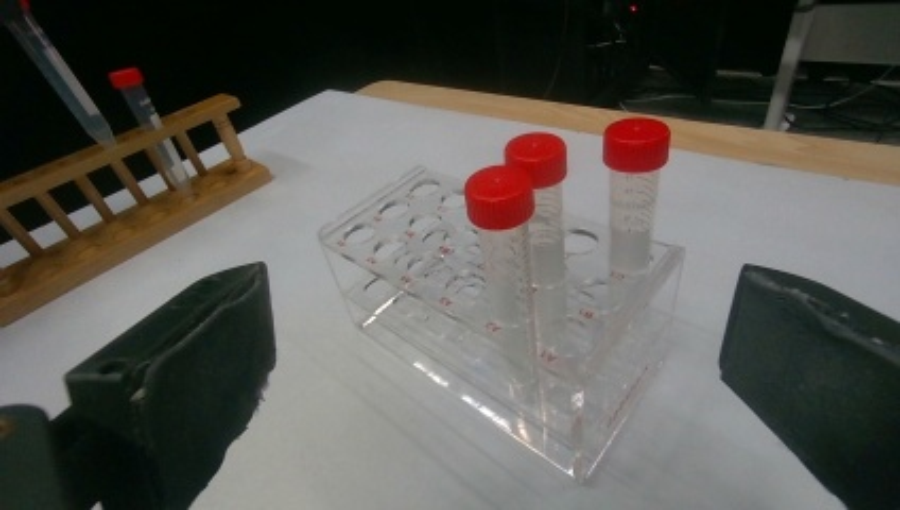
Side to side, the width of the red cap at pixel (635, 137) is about 0.8 inches.
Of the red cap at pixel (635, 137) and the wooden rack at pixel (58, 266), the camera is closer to the red cap.
